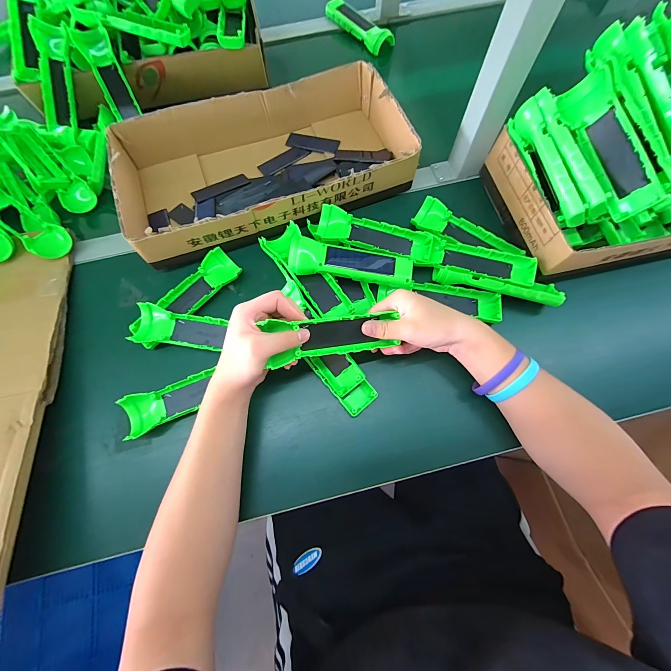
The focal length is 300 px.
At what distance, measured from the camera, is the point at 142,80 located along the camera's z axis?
0.525m

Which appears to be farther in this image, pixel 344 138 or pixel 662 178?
pixel 344 138

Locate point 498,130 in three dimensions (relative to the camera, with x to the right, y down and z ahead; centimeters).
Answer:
(22.8, -28.5, 41.3)

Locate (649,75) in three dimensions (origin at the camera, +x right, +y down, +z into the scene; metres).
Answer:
(0.325, -0.269, 0.307)

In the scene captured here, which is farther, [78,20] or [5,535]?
[78,20]

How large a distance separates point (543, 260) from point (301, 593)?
55.8 centimetres

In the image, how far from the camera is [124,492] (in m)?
0.366

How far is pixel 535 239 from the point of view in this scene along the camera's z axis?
1.297 feet

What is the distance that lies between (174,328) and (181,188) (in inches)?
9.79

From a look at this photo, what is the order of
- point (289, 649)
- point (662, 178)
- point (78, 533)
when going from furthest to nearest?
1. point (289, 649)
2. point (78, 533)
3. point (662, 178)

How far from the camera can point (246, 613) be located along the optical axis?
1.018 meters

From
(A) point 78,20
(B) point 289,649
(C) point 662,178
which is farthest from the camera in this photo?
(A) point 78,20

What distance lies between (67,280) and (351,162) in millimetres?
467

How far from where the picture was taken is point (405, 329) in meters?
0.321

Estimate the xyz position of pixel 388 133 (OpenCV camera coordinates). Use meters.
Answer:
(0.085, -0.322, 0.472)

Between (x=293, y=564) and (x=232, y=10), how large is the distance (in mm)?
934

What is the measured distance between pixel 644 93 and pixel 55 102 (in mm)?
824

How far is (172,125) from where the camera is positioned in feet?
1.522

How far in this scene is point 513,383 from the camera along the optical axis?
13.11 inches

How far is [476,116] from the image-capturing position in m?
0.401

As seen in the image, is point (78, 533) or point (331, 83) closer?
point (78, 533)

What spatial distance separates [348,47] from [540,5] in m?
0.494

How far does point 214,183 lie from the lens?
48.7 centimetres
